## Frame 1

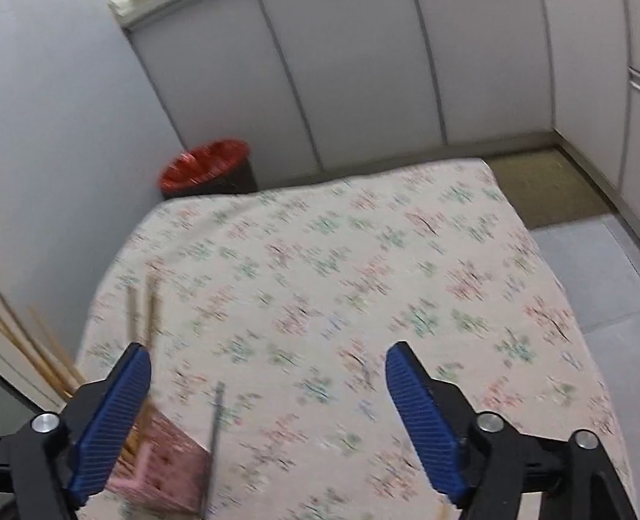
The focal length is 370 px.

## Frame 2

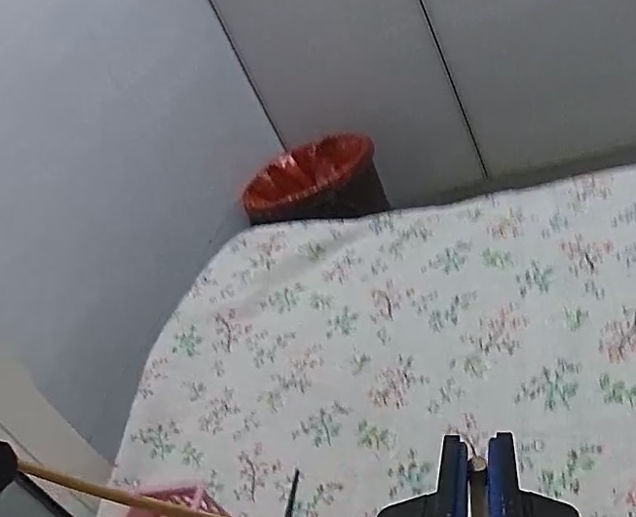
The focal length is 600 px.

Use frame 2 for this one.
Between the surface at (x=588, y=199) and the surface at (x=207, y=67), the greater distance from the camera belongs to the surface at (x=207, y=67).
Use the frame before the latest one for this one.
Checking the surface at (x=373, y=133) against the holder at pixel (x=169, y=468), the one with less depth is the holder at pixel (x=169, y=468).
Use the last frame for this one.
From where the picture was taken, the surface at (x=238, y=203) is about 114 centimetres away.
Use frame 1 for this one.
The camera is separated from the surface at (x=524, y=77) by 89 centimetres.
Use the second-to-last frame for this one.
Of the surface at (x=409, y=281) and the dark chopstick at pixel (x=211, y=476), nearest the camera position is the dark chopstick at pixel (x=211, y=476).
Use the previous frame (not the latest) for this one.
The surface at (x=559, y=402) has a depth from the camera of 26 centimetres.
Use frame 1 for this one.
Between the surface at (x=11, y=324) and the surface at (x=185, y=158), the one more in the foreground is the surface at (x=11, y=324).
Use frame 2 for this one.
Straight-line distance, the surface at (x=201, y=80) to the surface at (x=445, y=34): 46 centimetres.
